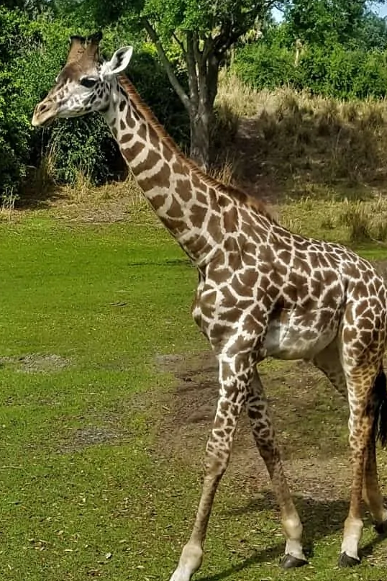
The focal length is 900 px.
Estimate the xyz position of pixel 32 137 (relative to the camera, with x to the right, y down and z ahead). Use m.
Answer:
(-3.86, -3.66, 21.64)

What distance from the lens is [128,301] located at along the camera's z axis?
12532 millimetres

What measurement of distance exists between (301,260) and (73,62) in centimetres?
170

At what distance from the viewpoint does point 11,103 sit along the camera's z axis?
20.1 meters

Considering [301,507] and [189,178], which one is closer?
[189,178]

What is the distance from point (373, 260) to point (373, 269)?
9052 mm

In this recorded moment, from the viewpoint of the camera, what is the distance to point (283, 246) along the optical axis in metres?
5.25

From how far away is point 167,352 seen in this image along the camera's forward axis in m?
10.2

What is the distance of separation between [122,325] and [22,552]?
19.6 ft

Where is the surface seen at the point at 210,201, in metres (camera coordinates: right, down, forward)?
(0.10, -0.51, 5.12)

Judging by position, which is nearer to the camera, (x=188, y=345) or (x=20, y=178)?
(x=188, y=345)

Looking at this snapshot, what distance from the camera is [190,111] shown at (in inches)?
869

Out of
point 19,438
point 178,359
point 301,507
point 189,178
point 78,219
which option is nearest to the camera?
point 189,178

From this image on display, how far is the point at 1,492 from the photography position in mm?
6427

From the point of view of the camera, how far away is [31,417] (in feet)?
26.4

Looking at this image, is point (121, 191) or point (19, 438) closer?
point (19, 438)

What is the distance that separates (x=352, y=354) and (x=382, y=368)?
357 millimetres

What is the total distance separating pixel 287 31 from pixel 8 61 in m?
6.65

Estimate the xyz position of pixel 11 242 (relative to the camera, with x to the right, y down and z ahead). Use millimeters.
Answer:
(-3414, -892, 16989)

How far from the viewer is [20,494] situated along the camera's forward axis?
6372 millimetres

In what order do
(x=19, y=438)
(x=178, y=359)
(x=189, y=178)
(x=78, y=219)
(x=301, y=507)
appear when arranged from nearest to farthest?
(x=189, y=178)
(x=301, y=507)
(x=19, y=438)
(x=178, y=359)
(x=78, y=219)

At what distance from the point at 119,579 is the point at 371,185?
18.3m

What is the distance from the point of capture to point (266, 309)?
197 inches
